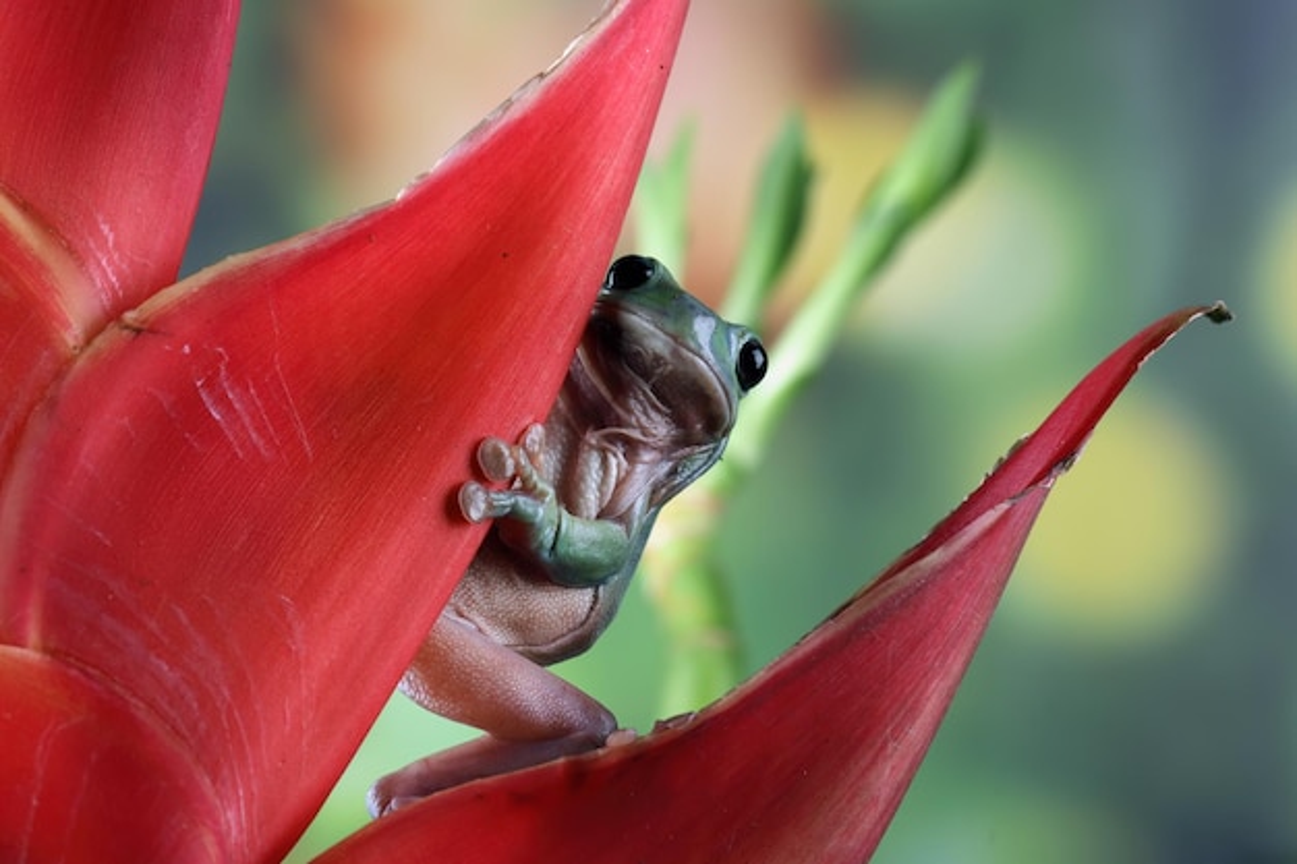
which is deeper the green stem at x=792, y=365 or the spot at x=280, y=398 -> green stem at x=792, y=365
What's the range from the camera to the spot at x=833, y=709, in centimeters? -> 12.0
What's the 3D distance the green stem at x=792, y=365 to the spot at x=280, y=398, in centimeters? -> 16.6
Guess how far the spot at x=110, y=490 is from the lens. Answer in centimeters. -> 11.3
